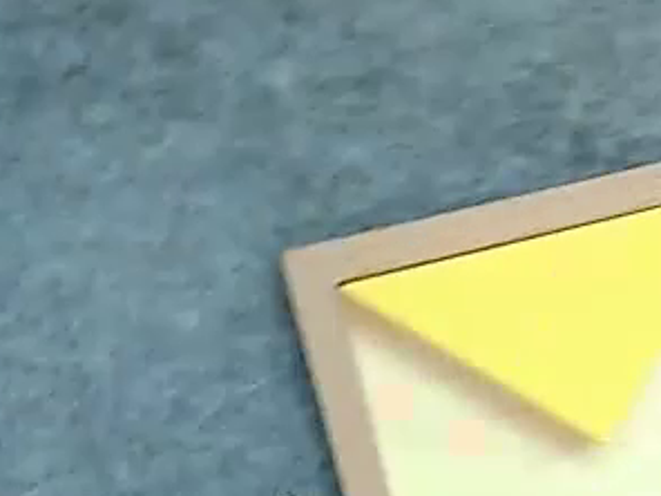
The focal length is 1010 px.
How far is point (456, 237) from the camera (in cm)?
22.2
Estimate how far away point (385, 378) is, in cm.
22.9
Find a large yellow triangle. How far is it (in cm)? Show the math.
Position in the image: (568, 316)
Edges: (550, 235), (600, 439)
Size in pixels = sqrt((600 - 550)^2 + (439 - 235)^2) = 210 px
Real size ≈ 4.6 cm
Distance = focal length * real size / size in pixels = 1010 * 4.6 / 210 = 22.1 cm
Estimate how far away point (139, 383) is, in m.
0.229
